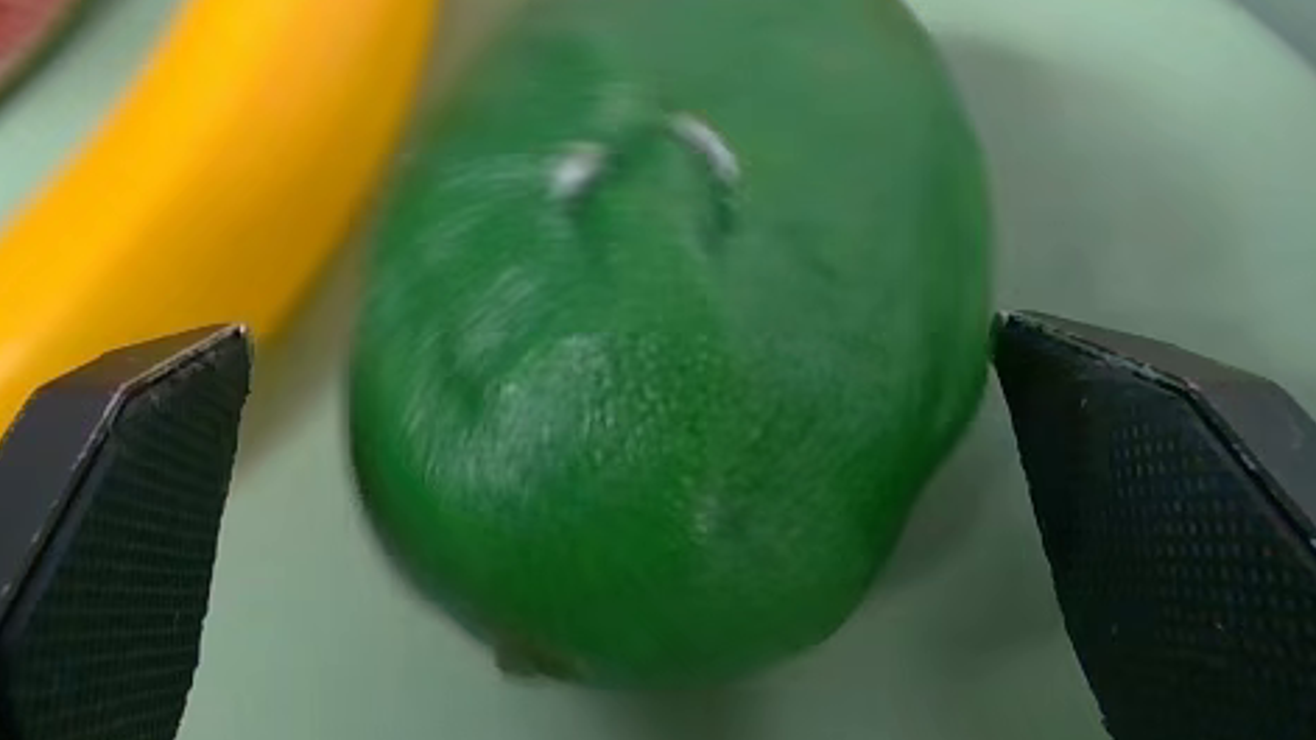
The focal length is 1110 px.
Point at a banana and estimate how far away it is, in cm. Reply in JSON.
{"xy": [233, 163], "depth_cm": 13.7}
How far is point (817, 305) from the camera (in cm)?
8.0
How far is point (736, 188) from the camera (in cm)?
8.1
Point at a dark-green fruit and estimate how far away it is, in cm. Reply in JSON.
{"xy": [669, 378], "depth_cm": 7.8}
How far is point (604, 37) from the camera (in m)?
0.092
